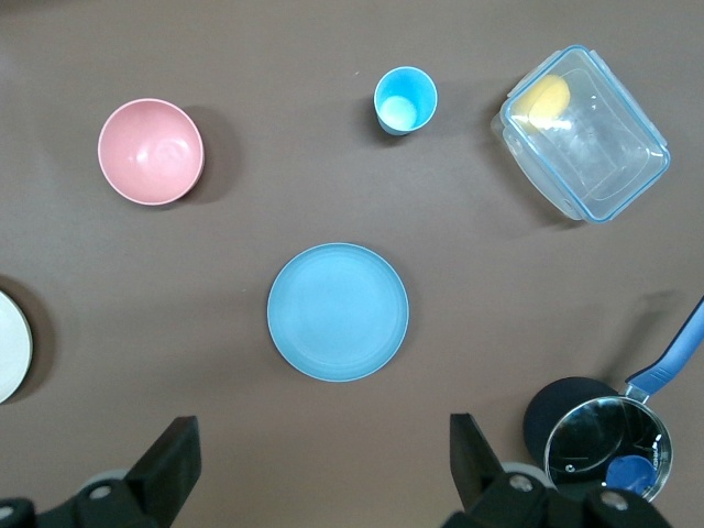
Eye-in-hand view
Query: Point x=675, y=114 is how far from the camera (m)?
Result: about 0.599 meters
Query: Point x=342, y=211 is how far from the camera (m)?
Result: about 0.612 meters
Query: Point x=172, y=398 is how far from the camera (m)?
Result: about 0.635 meters
Query: Point x=210, y=452 is how far from the camera (m)?
Result: about 0.643 meters
